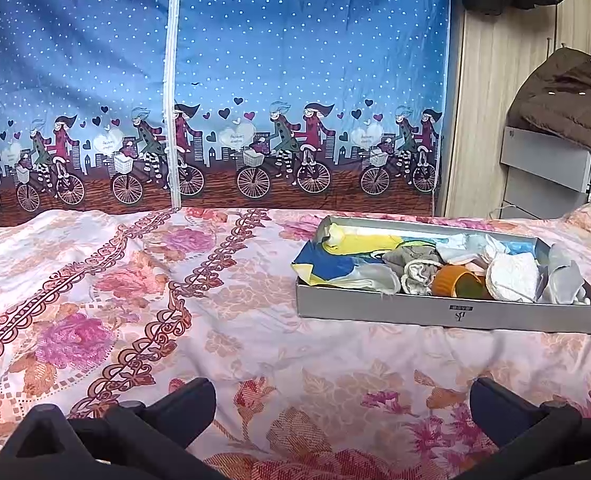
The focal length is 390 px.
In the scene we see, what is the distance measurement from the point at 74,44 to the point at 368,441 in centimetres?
120.3

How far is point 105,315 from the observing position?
36.3cm

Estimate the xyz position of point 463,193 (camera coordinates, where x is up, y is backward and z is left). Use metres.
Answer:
(0.166, -1.227, -0.552)

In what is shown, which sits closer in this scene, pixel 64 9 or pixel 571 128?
pixel 571 128

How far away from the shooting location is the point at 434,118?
3.751 ft

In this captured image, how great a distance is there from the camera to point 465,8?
3.341 ft

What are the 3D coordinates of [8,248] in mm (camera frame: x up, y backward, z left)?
(3, -545, 495)

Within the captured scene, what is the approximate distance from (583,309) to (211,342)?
1.253 feet

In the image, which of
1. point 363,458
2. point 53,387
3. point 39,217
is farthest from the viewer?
point 39,217

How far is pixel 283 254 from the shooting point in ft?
1.759

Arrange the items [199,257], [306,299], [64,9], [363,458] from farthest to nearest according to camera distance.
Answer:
[64,9], [199,257], [306,299], [363,458]

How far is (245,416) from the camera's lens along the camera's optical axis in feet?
0.862

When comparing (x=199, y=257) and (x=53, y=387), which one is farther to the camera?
(x=199, y=257)

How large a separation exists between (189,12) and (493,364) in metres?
1.073

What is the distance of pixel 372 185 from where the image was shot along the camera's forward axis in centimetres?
117.5

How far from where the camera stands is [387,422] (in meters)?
0.253

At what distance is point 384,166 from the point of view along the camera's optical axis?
3.816 ft

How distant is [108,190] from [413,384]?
1.051 m

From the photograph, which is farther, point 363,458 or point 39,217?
point 39,217

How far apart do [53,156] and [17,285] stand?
2.506 ft

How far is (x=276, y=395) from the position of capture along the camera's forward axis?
0.285 meters

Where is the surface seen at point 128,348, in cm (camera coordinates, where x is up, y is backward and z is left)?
(-9.4, -32.7, 15.4)

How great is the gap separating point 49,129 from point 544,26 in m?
1.612
